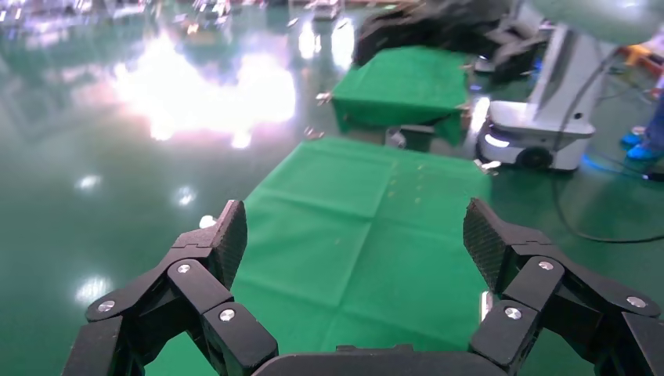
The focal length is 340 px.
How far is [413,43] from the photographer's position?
0.339 meters
